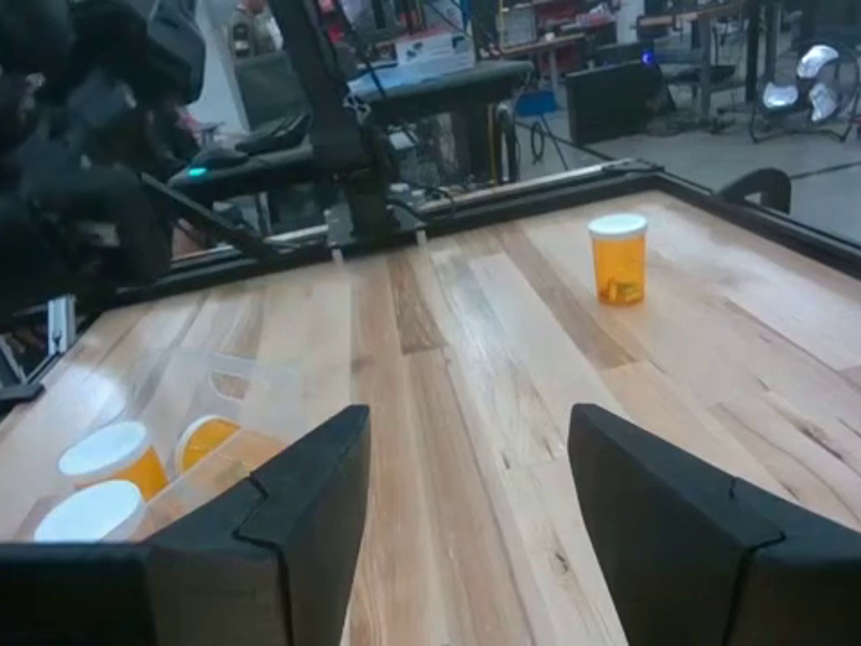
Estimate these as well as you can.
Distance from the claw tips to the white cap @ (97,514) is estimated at 22 centimeters.
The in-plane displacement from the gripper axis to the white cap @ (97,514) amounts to 15 centimeters to the left and 11 centimeters down.
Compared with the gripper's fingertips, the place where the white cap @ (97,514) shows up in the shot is lower.
